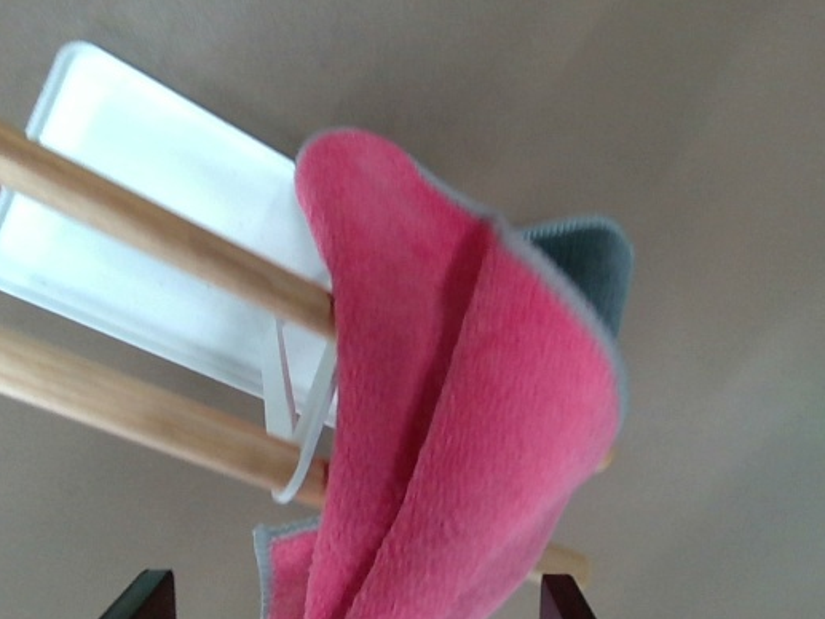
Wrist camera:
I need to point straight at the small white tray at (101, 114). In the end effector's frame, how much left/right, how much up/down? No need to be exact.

left: 0.11 meters, up: 0.15 meters

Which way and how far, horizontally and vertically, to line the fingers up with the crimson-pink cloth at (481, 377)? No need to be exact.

right: 0.03 meters, up: 0.05 meters

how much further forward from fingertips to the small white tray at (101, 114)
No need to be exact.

0.09 meters

